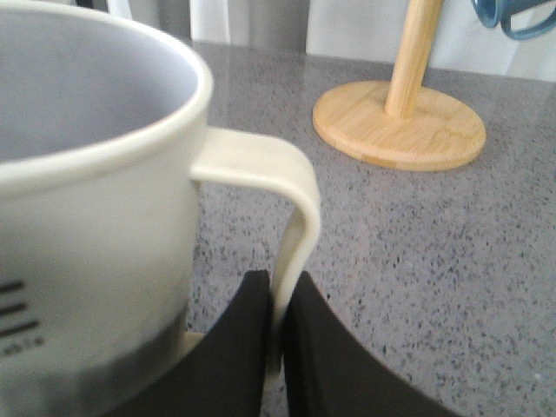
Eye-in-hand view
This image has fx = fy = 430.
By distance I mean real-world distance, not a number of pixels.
(1) how far away is the point at <397, 285> from the point at <444, 189>
Reply in plain English.
Solution: About 96 mm apart.
(2) Depth reading at the point at <397, 285>? Reply in plain English.
Solution: About 209 mm from the camera.
(3) Which one is closer up, the point at <339, 142> or the point at <289, 100>? Reply in plain English.
Solution: The point at <339, 142>.
(4) Please tell me the depth of the point at <444, 189> as seen from the camera. Reply in plain English.
Solution: The camera is 276 mm from the point at <444, 189>.
(5) Please compute the straight-line distance between the point at <435, 149> and the point at <339, 142>. Reply in plain English.
Solution: Roughly 65 mm.
(6) closest to cam between the point at <469, 148> and the point at <216, 136>? Reply in plain English.
Solution: The point at <216, 136> is closer to the camera.
